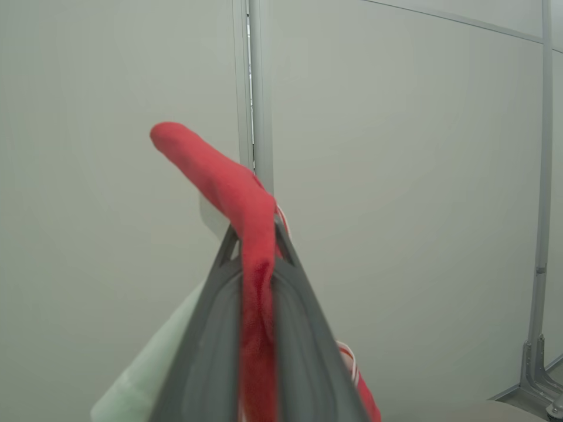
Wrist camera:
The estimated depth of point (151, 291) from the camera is 19.2 in.
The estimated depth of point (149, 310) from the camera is 19.4 in.
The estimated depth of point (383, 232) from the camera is 25.7 in.
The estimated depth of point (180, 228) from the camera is 19.7 in.
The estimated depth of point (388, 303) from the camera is 26.9 in.
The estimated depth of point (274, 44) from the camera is 20.2 in.
